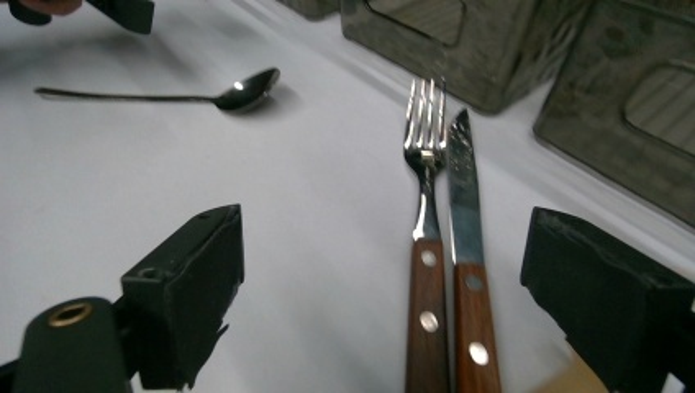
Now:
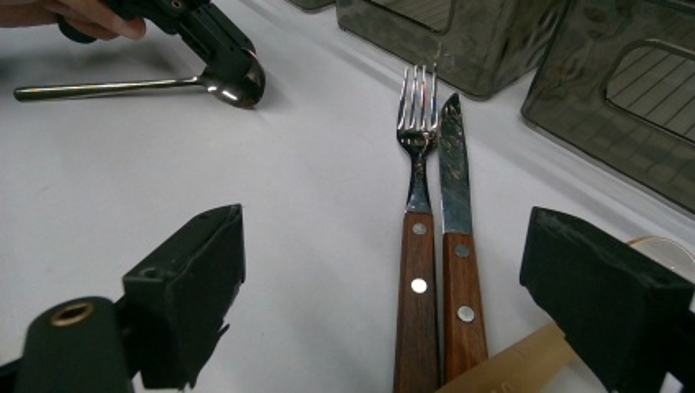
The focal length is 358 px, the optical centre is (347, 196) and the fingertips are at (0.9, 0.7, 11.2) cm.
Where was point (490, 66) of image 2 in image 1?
[501, 80]
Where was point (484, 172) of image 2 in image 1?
[494, 193]
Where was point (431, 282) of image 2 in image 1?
[442, 315]
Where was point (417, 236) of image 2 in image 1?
[426, 267]
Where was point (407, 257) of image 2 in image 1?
[416, 289]
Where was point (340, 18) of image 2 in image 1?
[344, 27]
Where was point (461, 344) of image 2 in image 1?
[474, 389]
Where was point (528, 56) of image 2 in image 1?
[540, 69]
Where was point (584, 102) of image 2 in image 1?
[599, 119]
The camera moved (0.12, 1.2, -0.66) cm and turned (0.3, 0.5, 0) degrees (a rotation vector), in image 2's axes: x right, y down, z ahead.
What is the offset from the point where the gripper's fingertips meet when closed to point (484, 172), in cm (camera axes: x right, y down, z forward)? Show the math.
Match in image 1: (494, 193)
Lens distortion: small
Without the rotation = (494, 193) rotated by (-0.3, -0.5, 0) degrees = (490, 195)
Shift in y = 195 − 172 = 23 px
Pixels from centre = 195 − 196 = -1 px
Depth = (focal length × move down − pixels from centre × move ahead) / shift = (358 × 1.2 − (-1) × (-0.66)) / 23 = (429.6 − 0.66) / 23 = 428.94 / 23 = 18.6 cm
Right of the camera = (x − centre x) × depth / focal length = (484 − 347) × 18.6 / 358 = 7.1 cm
Down from the camera = (y − centre y) × depth / focal length = (172 − 196) × 18.6 / 358 = -1.2 cm
Offset = (right, down, depth) − fingertips = (7.1, -1.2, 18.6) − (0.9, 0.7, 11.2) = (6.2, -1.9, 7.4) cm
Between the fingers? no
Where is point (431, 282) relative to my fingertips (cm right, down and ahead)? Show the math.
Match in image 1: (442, 315)
Lens distortion: small
Without the rotation = (442, 315) rotated by (-0.3, -0.5, 0) degrees = (439, 317)
Shift in y = 317 − 282 = 35 px
Pixels from centre = 317 − 196 = 121 px
Depth = (focal length × move down − pixels from centre × move ahead) / shift = (358 × 1.2 − 121 × (-0.66)) / 35 = (429.6 − (-79.86)) / 35 = 509.46 / 35 = 14.6 cm
Right of the camera = (x − centre x) × depth / focal length = (431 − 347) × 14.6 / 358 = 3.4 cm
Down from the camera = (y − centre y) × depth / focal length = (282 − 196) × 14.6 / 358 = 3.5 cm
Offset = (right, down, depth) − fingertips = (3.4, 3.5, 14.6) − (0.9, 0.7, 11.2) = (2.5, 2.8, 3.4) cm
Between the fingers? no
